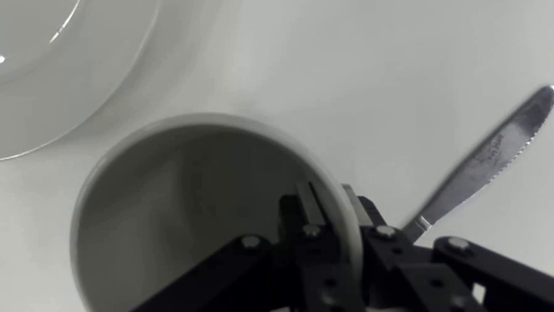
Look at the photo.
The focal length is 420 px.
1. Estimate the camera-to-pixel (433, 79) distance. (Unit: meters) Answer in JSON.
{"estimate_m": 0.226}
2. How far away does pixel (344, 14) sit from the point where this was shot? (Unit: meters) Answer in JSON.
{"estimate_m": 0.222}
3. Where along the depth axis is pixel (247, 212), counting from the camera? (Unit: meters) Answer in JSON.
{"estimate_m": 0.233}
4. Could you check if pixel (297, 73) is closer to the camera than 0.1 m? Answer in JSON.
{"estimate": false}
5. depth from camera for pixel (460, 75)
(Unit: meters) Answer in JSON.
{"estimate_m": 0.225}
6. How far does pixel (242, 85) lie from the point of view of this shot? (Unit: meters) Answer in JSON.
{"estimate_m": 0.232}
